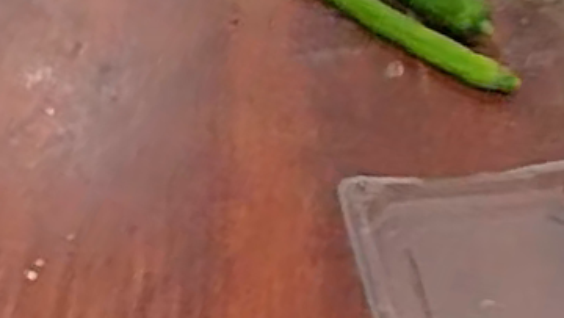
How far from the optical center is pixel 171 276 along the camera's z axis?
0.412 m

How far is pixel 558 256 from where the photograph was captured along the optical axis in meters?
0.418

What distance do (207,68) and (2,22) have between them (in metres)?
0.117

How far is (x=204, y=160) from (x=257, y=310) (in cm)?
9.3

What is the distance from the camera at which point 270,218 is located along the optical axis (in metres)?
0.441

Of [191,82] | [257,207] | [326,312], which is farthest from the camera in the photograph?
[191,82]

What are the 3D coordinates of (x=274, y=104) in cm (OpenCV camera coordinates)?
(-0.4, -3.0, 49.5)

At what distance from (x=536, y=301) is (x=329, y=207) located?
0.361ft

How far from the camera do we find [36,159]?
1.489 ft

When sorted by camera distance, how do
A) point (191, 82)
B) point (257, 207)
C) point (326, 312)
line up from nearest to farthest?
point (326, 312)
point (257, 207)
point (191, 82)

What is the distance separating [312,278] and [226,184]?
0.222 feet

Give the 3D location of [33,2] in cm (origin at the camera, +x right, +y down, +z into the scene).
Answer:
(-14.3, -9.0, 53.2)

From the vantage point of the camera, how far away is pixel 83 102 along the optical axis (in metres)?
0.480

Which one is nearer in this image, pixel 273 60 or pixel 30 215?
pixel 30 215

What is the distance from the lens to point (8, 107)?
0.479 meters

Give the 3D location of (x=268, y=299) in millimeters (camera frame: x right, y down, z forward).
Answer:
(-6, 62, 405)

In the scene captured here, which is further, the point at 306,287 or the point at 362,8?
the point at 362,8

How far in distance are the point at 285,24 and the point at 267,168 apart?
0.117 m

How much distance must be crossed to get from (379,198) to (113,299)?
0.132 meters

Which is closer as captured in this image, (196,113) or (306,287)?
(306,287)

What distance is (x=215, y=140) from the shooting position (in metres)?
0.469

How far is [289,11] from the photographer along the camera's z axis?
549mm

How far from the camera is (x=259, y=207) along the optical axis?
445 millimetres
